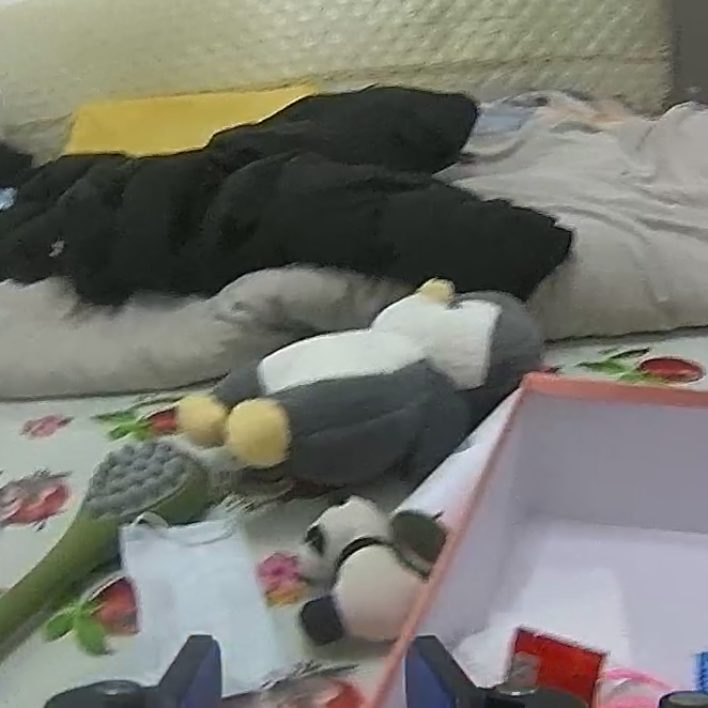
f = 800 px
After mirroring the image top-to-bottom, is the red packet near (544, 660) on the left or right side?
right
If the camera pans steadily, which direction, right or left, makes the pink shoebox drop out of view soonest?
left
